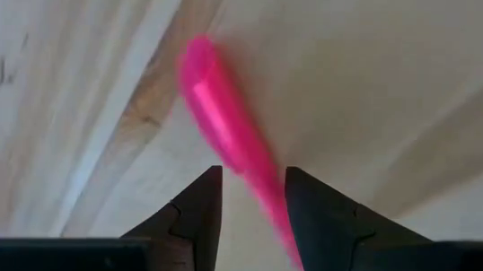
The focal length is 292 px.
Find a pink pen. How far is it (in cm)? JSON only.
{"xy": [215, 121], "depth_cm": 10.5}
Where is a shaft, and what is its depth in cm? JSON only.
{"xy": [267, 191], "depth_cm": 12.0}
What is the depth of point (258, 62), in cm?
9.8
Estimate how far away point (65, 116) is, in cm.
12.1
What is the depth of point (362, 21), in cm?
8.7
